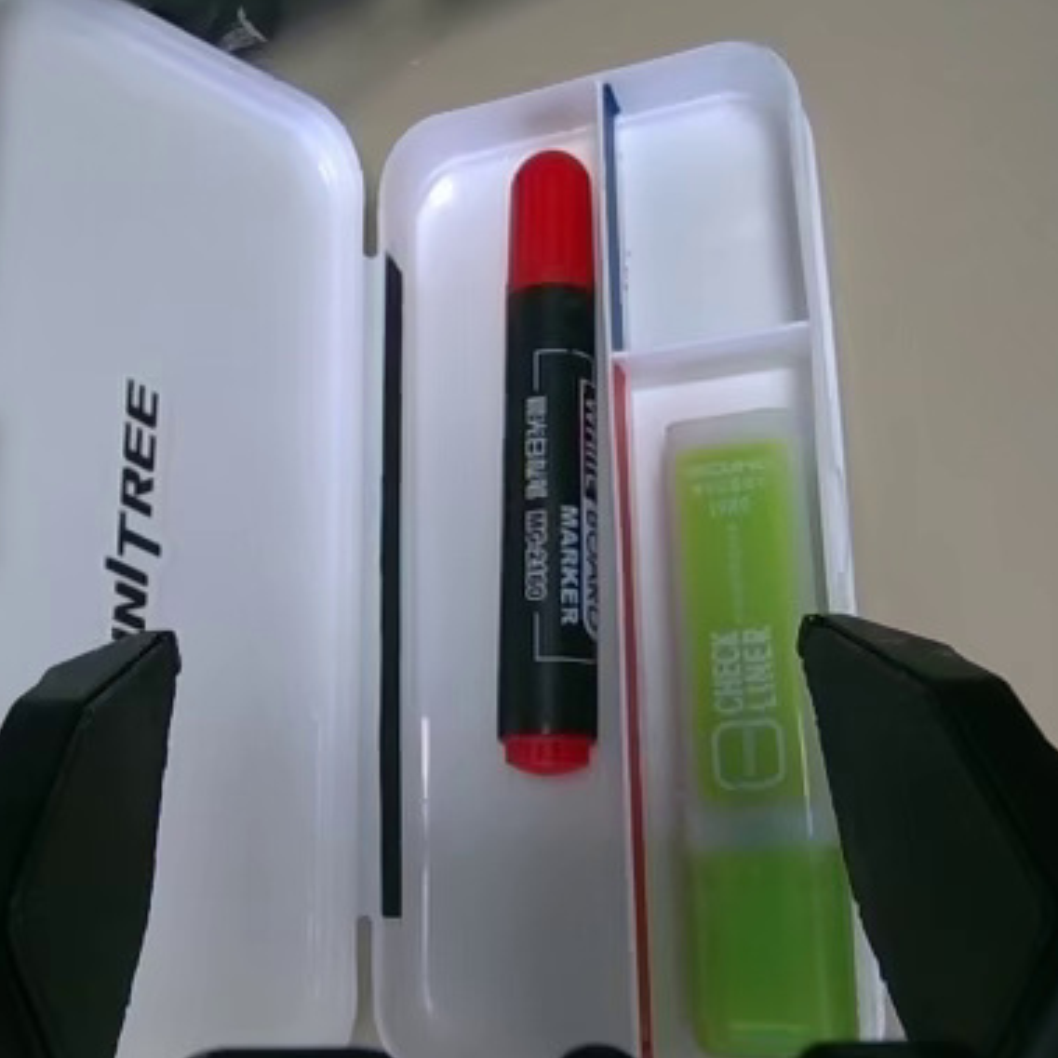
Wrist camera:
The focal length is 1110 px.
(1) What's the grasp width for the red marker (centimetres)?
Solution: Around 1.7 centimeters, I'd say.
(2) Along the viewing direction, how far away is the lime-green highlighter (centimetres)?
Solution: It's 18.4 centimeters away.
